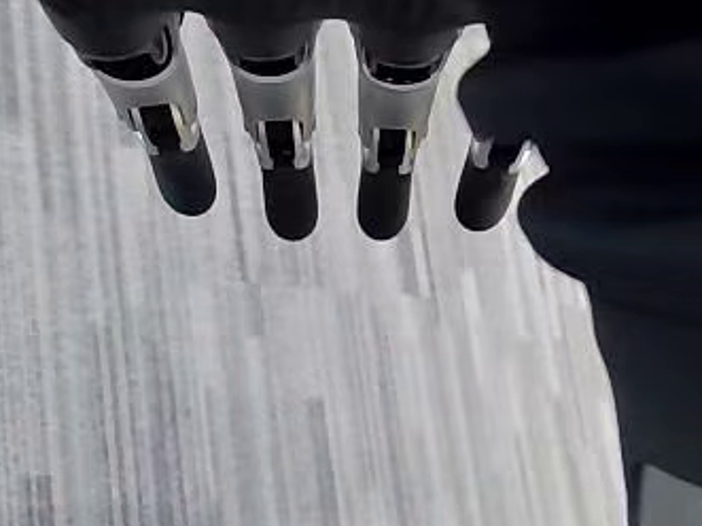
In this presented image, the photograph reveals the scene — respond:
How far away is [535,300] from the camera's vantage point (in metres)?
0.902

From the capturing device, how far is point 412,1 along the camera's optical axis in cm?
7.6

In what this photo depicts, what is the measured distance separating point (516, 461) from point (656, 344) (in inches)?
30.31

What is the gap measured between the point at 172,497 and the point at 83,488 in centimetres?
7.4

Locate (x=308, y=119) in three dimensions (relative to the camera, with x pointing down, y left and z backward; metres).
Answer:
(-0.036, 0.010, -0.167)

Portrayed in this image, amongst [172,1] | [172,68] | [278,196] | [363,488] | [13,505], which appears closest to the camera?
[172,1]

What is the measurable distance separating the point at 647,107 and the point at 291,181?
12.0 centimetres

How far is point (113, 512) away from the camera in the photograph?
1.795 feet

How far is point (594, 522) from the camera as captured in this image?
2.789 feet

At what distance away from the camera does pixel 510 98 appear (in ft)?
0.285

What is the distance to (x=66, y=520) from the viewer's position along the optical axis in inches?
20.76

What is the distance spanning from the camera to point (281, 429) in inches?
25.59

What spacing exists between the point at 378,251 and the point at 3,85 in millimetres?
402

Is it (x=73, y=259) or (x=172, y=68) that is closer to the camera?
(x=172, y=68)

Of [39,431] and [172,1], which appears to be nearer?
[172,1]

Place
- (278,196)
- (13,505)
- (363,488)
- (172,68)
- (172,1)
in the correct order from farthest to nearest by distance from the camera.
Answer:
(363,488) → (13,505) → (278,196) → (172,68) → (172,1)

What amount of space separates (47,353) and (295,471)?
0.253 meters

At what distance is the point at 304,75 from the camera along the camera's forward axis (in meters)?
0.154

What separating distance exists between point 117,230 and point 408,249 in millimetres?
343

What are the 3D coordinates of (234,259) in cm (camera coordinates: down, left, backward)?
(-0.2, 11.9, -67.8)

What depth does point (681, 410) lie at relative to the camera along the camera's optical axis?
101 mm

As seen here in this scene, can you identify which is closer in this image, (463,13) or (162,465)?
(463,13)

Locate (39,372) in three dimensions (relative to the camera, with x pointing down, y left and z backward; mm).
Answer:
(92, 255, -552)
